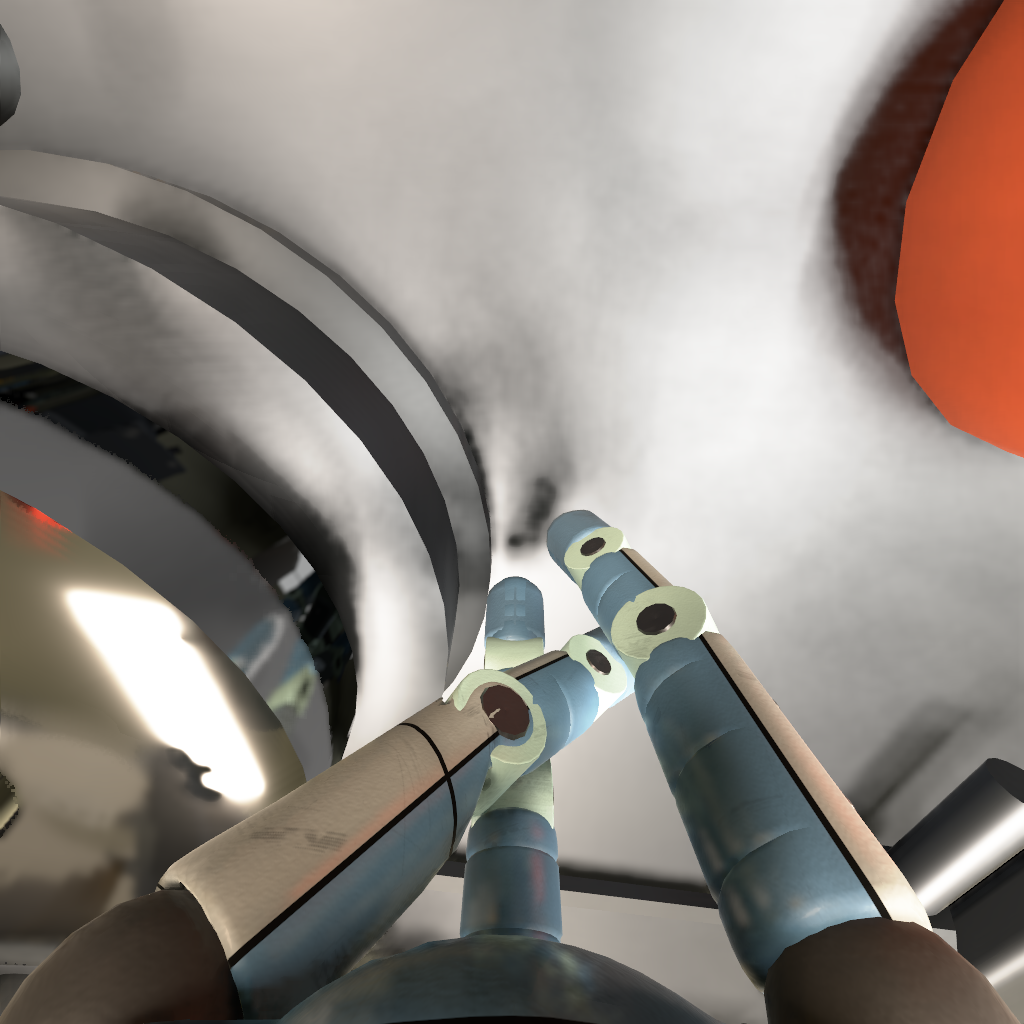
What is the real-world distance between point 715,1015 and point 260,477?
517 millimetres

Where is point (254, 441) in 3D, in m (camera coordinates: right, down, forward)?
(-0.052, -0.014, 0.095)

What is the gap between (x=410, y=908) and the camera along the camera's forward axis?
0.28 metres

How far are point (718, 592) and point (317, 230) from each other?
0.17 metres

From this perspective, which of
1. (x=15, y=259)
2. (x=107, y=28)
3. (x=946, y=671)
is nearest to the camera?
(x=15, y=259)

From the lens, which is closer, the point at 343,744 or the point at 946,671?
the point at 343,744

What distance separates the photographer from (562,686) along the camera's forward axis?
0.300 ft

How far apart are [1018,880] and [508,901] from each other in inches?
13.24

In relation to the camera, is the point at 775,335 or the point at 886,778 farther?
the point at 886,778

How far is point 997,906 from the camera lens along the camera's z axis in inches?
9.92

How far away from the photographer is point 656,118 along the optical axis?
0.11 meters

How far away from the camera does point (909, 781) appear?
225mm

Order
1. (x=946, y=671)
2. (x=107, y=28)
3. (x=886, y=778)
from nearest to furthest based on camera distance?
(x=107, y=28), (x=946, y=671), (x=886, y=778)

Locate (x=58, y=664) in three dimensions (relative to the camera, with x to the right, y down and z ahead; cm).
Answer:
(-6.6, 2.2, 6.8)

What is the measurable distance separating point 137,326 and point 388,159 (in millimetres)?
71

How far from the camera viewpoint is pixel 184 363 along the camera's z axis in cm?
8.9

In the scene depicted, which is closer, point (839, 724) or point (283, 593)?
point (283, 593)

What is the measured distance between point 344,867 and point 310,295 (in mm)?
118

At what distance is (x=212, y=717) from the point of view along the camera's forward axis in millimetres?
76

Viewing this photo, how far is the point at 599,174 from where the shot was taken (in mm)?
115

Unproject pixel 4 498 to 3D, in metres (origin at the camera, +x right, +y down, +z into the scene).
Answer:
(-0.067, -0.002, 0.061)

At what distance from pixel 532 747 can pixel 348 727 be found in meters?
0.06

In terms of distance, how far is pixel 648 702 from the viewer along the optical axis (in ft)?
0.24
